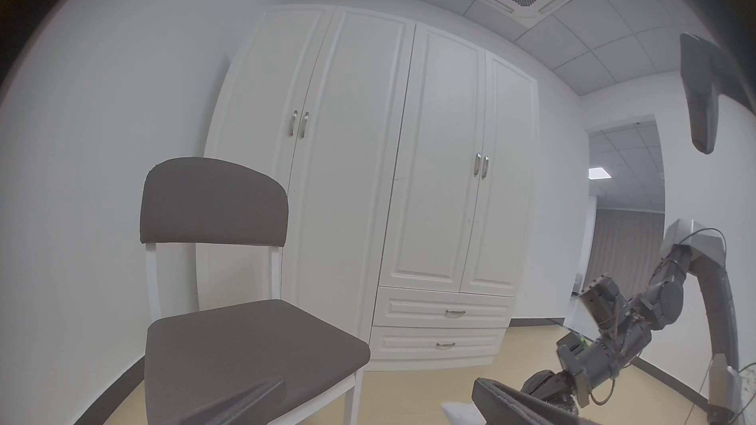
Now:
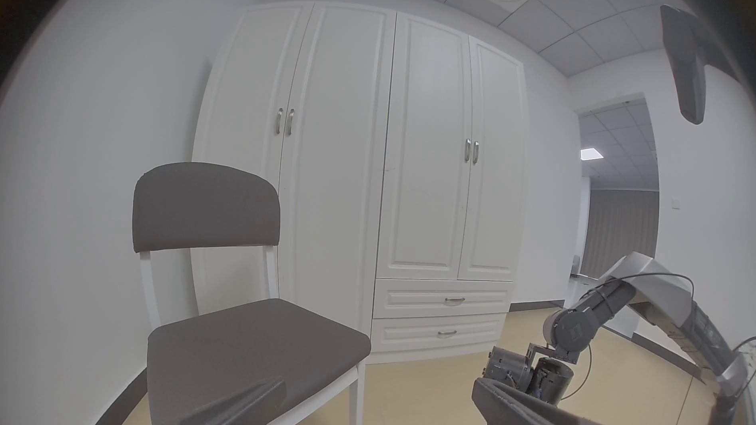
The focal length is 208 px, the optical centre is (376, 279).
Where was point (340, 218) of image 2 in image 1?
[346, 224]
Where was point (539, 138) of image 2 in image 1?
[548, 155]
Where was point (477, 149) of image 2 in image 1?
[487, 164]
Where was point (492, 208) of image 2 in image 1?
[498, 223]
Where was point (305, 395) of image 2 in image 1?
[302, 399]
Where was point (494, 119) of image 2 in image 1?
[505, 134]
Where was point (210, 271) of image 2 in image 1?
[214, 268]
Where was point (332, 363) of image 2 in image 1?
[331, 369]
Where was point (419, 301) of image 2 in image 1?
[420, 311]
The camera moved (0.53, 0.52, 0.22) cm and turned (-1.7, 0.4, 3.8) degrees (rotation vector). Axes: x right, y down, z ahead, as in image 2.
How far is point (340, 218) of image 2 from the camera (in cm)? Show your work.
Match in image 1: (346, 224)
Lens distortion: small
Corrected for the turn = (346, 224) rotated by (1.7, -0.4, -3.8) degrees = (340, 219)
Parallax in y = 219 - 218 = 1 px, too small to triangulate
Depth ~ 78.2 cm
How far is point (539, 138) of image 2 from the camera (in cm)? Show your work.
Match in image 1: (548, 155)
Lens distortion: too large to triangulate
Depth ~ 139.0 cm
